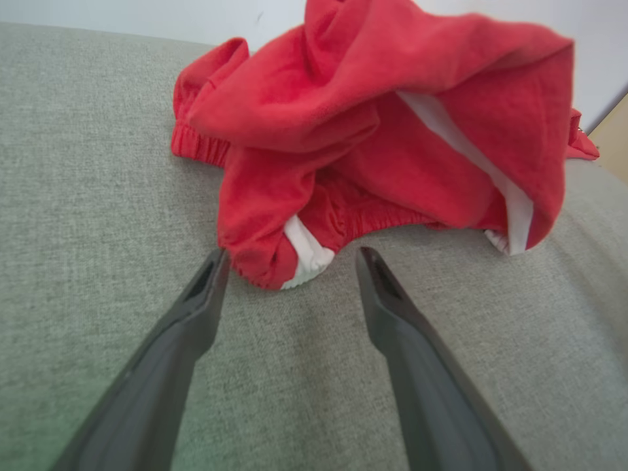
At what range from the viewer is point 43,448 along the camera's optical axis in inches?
2.83

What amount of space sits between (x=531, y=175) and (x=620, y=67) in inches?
32.17

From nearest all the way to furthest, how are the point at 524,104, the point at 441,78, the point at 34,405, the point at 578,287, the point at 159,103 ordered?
the point at 34,405 → the point at 441,78 → the point at 524,104 → the point at 159,103 → the point at 578,287

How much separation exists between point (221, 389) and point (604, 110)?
996mm

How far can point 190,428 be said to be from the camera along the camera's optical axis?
89 millimetres

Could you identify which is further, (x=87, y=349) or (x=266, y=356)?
(x=266, y=356)

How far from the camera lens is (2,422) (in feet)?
0.234

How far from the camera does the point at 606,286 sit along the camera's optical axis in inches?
9.76

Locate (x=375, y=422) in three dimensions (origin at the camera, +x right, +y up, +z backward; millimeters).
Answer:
(22, -68, -113)

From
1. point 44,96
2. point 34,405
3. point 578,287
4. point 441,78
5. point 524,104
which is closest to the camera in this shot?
point 34,405

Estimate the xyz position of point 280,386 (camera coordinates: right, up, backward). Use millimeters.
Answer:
(-12, -53, -108)

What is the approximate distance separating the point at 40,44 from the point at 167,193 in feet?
0.561

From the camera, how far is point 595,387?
16.9 centimetres

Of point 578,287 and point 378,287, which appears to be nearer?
point 378,287

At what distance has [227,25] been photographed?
458 mm

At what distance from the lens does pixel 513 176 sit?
143 millimetres

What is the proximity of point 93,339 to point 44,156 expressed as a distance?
9.2 centimetres

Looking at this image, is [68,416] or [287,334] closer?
[68,416]

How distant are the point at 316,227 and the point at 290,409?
0.072 m

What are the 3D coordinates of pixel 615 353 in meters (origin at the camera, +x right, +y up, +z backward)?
(0.186, -0.073, -0.197)

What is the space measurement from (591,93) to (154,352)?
3.116 feet

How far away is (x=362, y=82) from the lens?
96 millimetres

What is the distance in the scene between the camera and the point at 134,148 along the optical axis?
0.154 m
